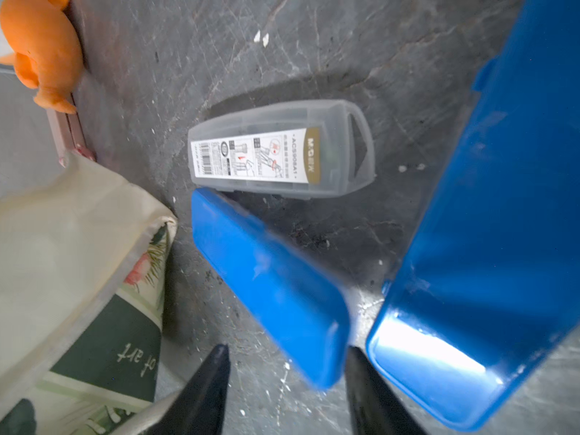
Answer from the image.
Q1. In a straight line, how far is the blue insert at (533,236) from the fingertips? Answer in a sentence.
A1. The blue insert at (533,236) sits 9.0 cm from the gripper's fingertips.

